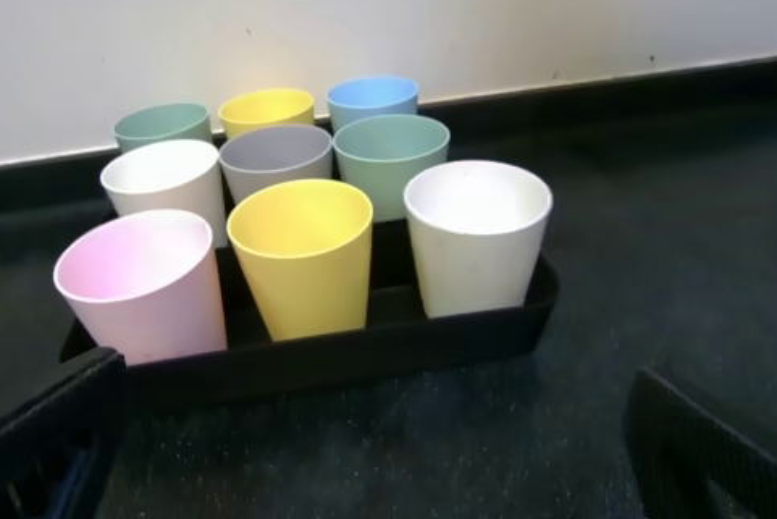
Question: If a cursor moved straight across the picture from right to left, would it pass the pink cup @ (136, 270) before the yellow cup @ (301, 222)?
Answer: no

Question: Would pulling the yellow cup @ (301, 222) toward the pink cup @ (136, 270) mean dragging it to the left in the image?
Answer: yes

